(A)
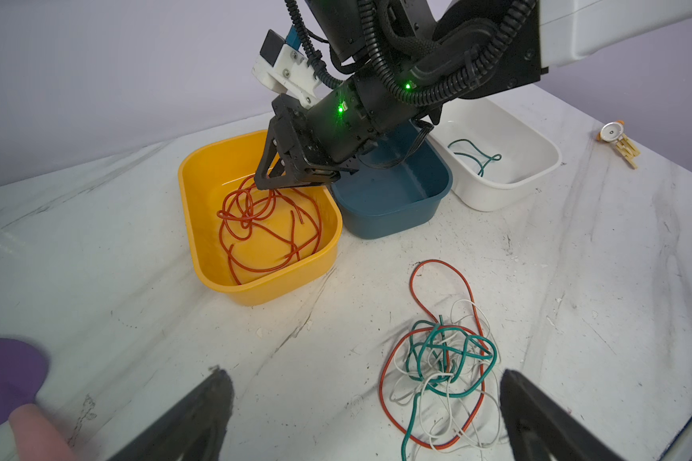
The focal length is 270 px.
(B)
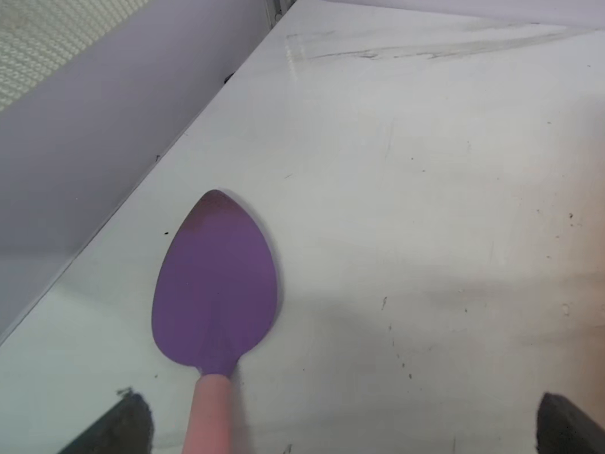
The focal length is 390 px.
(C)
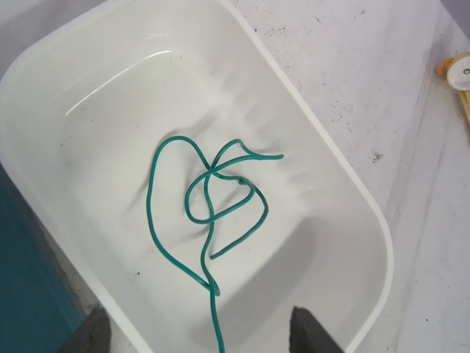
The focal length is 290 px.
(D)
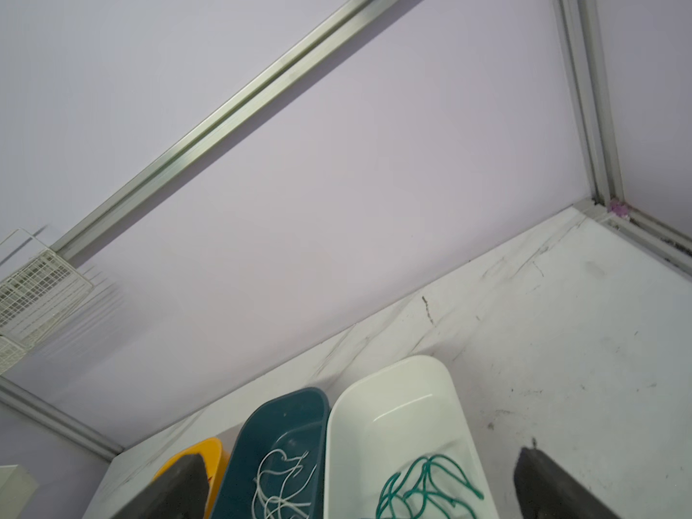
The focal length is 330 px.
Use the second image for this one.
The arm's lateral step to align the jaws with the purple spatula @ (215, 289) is 3 inches to the left.
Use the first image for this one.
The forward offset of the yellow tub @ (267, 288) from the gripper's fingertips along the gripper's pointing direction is 7 inches.
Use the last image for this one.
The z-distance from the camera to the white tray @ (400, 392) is 17 inches.
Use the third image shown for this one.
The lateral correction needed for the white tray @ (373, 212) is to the right.
